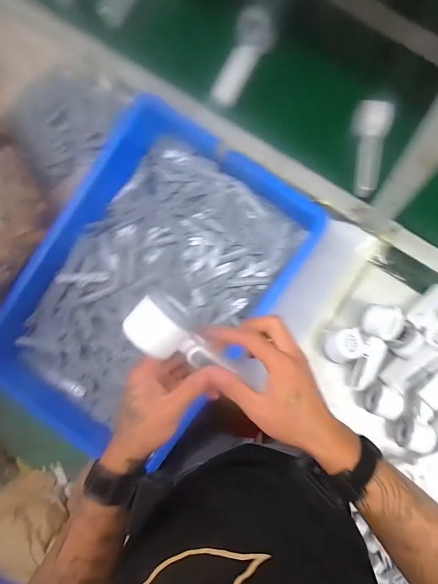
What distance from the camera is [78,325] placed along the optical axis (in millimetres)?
668

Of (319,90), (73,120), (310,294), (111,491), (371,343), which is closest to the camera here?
(111,491)

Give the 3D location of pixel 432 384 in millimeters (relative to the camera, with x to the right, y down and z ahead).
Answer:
(360, 154, 501)

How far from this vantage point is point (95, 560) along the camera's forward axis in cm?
32.4

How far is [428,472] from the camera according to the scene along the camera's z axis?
1.752 ft

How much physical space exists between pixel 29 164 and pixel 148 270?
0.900ft

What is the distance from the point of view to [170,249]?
67.4 centimetres

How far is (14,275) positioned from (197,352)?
1.536ft

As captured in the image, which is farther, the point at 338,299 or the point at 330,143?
the point at 330,143

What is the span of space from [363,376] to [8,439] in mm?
1296

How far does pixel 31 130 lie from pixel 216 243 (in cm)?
37.0

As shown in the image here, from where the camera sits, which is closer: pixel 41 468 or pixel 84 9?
pixel 84 9

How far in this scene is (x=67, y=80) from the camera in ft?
2.540

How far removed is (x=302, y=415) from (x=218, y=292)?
379 millimetres

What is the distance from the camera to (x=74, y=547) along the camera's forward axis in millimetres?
322

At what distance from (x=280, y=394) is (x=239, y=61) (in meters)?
0.659

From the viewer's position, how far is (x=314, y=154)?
0.938 metres

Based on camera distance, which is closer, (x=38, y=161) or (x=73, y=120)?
(x=38, y=161)

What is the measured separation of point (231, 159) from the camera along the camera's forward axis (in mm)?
646

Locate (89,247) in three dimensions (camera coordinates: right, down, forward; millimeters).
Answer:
(-235, -73, 682)

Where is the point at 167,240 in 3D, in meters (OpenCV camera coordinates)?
(-0.091, -0.090, 0.678)

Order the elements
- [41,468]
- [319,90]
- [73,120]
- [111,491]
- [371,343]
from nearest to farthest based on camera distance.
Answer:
[111,491] < [371,343] < [73,120] < [319,90] < [41,468]

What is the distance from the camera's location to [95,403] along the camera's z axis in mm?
686
